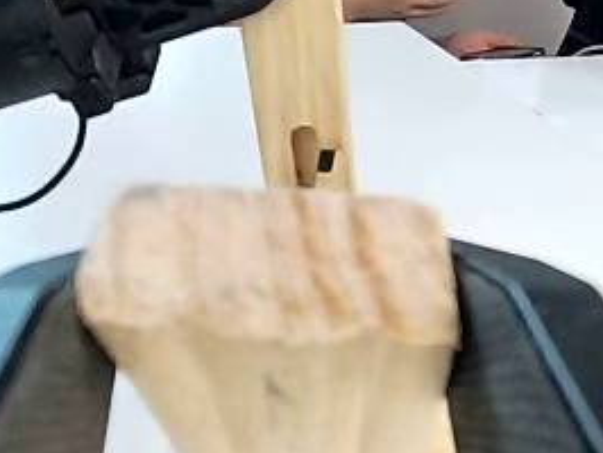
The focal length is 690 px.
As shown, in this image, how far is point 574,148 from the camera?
23.21 inches

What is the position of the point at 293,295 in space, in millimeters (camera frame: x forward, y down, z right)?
(82, 8, -1)

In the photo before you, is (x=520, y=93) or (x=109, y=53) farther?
(x=520, y=93)

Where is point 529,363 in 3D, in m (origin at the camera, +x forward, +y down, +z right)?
(0.067, 0.013, 0.022)

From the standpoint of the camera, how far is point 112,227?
8.7 cm

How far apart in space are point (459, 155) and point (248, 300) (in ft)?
1.662

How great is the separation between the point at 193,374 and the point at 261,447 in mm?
25

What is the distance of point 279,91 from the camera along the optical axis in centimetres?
24.9

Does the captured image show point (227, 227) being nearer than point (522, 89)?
Yes

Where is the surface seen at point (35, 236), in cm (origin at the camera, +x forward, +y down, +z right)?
(42.2, 0.6, -16.7)

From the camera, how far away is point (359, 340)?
0.081 meters

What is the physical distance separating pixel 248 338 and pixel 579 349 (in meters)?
0.035

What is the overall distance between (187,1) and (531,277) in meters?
0.182

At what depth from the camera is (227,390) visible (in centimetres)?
9.1

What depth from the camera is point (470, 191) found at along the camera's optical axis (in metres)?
0.516

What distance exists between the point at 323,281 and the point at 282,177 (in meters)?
0.184

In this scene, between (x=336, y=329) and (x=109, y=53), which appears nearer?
(x=336, y=329)

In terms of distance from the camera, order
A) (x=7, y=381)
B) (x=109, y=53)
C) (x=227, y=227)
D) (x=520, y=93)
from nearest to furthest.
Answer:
(x=7, y=381) < (x=227, y=227) < (x=109, y=53) < (x=520, y=93)

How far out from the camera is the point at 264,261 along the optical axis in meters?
0.085

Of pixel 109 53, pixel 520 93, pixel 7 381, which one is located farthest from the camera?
pixel 520 93

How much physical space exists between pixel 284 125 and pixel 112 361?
17.5 centimetres

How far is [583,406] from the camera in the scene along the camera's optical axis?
62 millimetres

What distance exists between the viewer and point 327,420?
0.319ft
